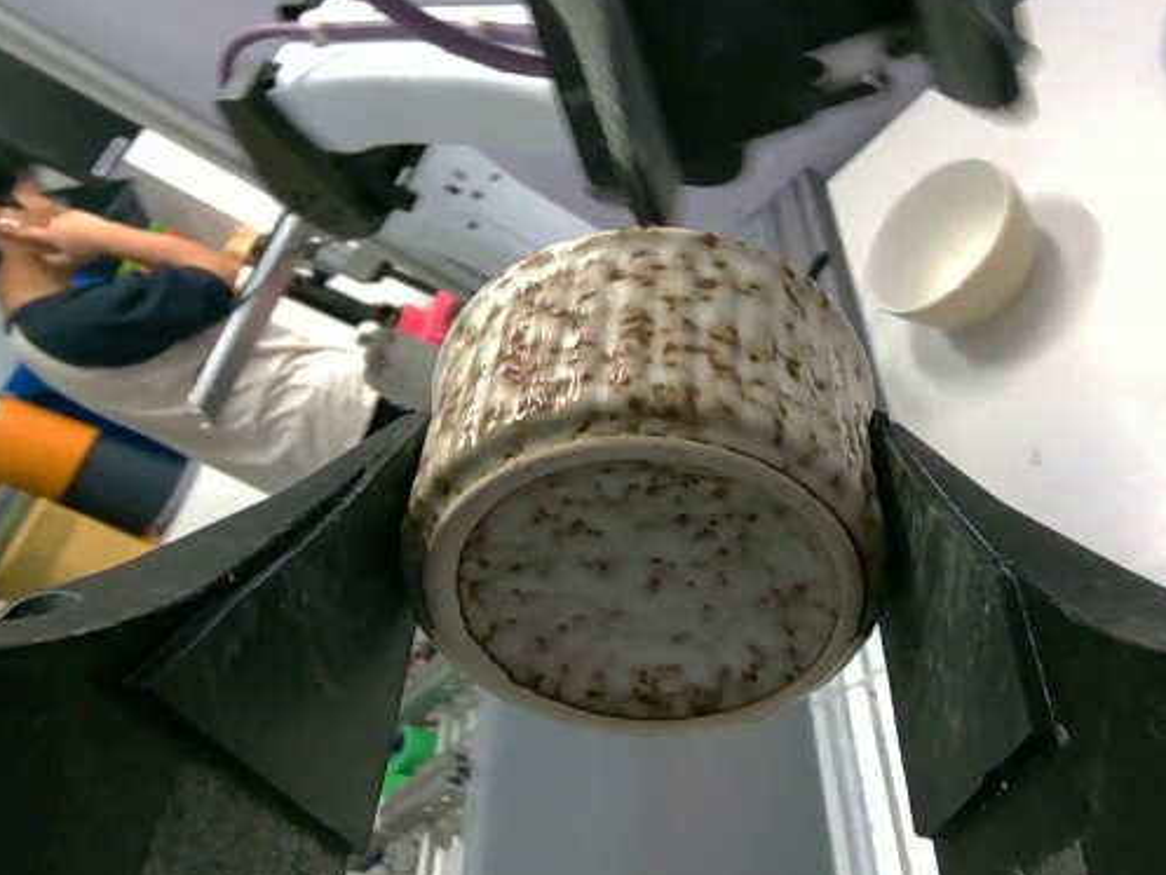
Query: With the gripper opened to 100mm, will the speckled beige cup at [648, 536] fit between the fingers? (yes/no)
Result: yes
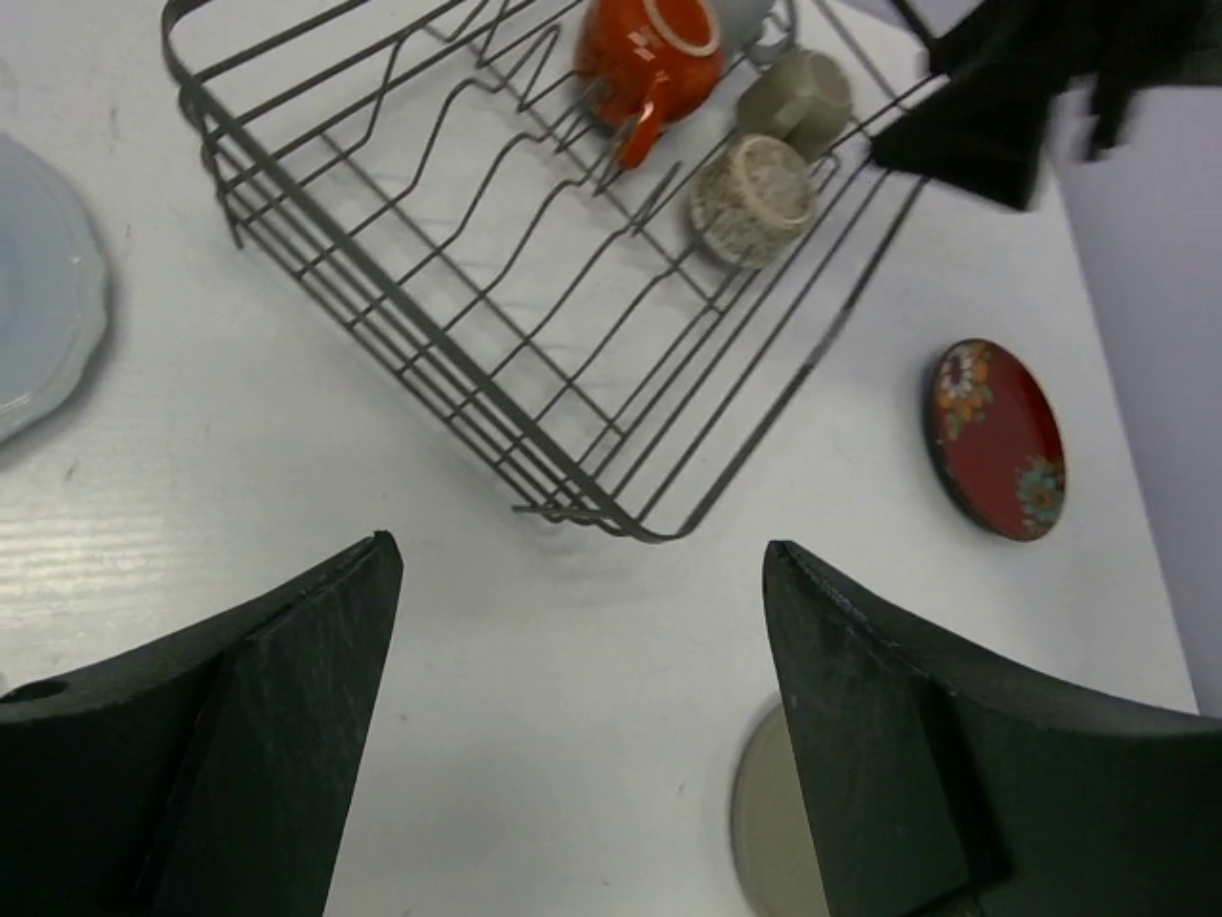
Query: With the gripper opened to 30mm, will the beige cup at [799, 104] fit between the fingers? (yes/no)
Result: no
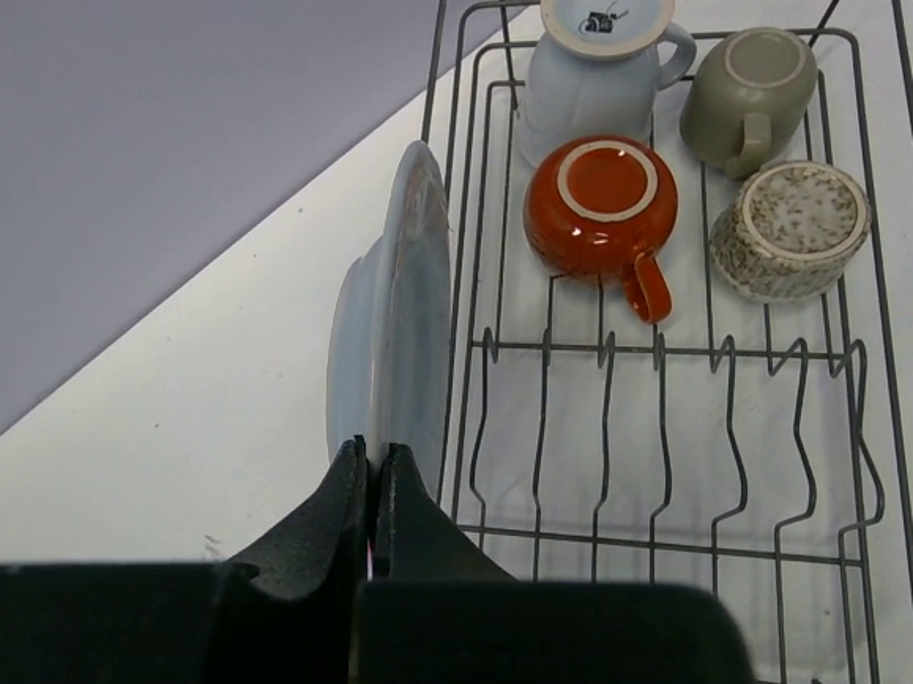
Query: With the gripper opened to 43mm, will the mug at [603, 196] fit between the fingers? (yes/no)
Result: no
